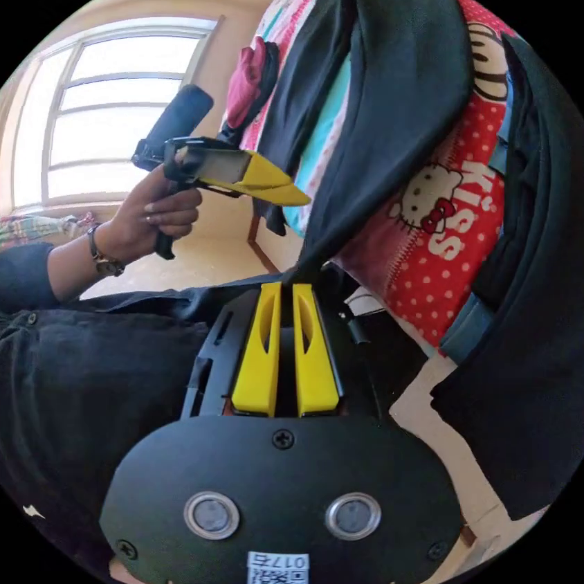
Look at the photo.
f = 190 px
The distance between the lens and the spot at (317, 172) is 318 mm.
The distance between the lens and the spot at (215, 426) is 46 mm.
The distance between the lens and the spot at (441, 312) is 180 mm.
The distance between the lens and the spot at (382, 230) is 228 mm.
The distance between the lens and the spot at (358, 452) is 41 mm.
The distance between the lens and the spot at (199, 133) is 1379 mm.
